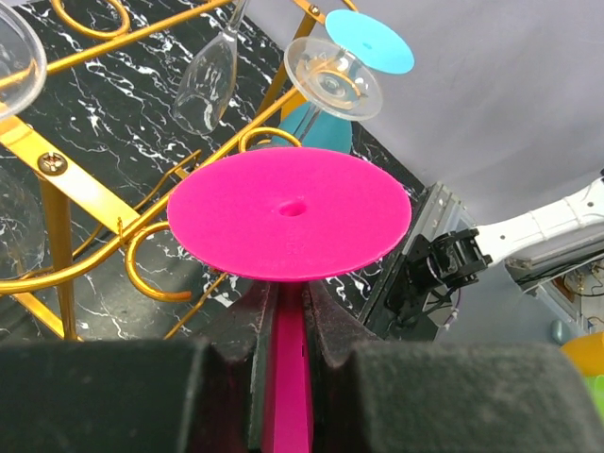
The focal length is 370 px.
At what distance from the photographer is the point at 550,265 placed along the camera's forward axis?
0.807m

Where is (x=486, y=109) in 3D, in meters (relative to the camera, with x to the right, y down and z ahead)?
(0.370, -0.230, 0.709)

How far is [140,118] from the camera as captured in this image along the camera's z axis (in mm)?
556

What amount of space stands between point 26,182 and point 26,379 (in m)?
0.510

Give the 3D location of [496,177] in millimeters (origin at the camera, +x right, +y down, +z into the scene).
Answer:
(430, -109, 784)

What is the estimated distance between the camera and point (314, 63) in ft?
0.747

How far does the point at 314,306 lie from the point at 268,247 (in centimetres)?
2.0

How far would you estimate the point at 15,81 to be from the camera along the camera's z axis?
138 millimetres

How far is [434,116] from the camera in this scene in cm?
76.5

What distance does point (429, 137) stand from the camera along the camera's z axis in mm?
799

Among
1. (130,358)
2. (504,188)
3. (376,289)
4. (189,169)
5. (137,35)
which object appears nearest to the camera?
(130,358)

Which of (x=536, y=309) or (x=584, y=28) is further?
(x=536, y=309)

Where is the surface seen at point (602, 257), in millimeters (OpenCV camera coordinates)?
(618, 57, 735)

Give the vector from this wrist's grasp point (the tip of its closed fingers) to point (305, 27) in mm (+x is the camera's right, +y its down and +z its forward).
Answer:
(10, -173, 133)

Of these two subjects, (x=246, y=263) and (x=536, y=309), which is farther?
(x=536, y=309)

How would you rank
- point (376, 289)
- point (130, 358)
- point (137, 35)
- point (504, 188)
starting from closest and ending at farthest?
point (130, 358)
point (137, 35)
point (376, 289)
point (504, 188)

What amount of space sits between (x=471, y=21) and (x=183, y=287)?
64.5 centimetres

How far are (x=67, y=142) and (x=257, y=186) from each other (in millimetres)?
475

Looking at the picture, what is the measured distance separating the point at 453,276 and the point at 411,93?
15.60 inches

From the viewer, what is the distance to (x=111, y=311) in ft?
1.389

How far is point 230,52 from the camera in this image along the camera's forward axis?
33.9 cm

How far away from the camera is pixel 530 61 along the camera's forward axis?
625mm

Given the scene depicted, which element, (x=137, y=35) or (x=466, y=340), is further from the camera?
(x=466, y=340)

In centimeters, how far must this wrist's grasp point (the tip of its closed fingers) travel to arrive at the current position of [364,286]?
49.5

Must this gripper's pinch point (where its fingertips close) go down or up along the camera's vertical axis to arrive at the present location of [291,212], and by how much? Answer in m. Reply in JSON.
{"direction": "up", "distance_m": 0.024}

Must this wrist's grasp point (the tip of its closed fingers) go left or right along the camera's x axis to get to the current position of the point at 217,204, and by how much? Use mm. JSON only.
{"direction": "left", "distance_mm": 22}

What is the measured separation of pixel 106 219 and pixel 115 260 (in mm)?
349
